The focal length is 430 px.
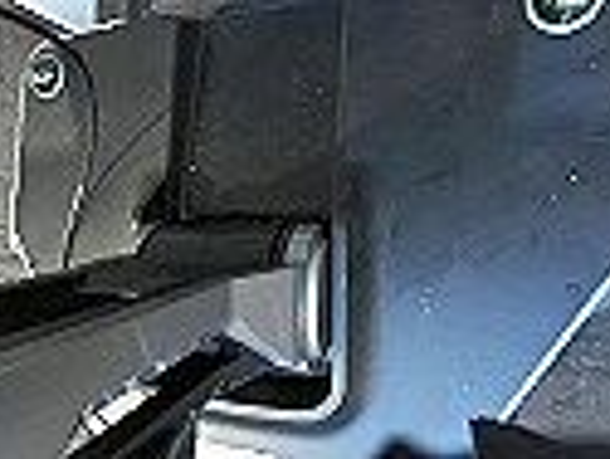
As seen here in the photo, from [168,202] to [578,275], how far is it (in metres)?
0.389

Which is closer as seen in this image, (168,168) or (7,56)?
(168,168)

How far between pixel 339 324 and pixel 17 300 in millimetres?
251

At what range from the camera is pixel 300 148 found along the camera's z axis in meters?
0.458

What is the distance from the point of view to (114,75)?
0.493 meters

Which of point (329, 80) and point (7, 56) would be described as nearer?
point (329, 80)

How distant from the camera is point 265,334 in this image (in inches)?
11.20

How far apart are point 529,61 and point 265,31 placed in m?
0.276

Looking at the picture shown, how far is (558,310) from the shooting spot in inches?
14.40

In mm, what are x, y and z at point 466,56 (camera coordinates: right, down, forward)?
(142, -154, 396)

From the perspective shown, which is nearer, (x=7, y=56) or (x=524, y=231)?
(x=524, y=231)

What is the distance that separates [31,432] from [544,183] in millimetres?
391

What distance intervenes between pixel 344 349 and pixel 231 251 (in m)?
0.133

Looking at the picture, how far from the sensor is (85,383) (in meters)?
0.141

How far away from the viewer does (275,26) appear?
0.494m

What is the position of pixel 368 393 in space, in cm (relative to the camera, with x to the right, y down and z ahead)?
(5.7, 14.9, 39.5)

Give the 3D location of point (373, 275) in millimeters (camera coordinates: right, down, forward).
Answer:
(62, 43, 402)

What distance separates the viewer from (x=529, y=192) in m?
0.376

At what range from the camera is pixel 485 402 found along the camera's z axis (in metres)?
0.374

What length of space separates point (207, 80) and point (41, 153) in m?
0.234

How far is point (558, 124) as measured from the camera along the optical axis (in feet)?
1.228
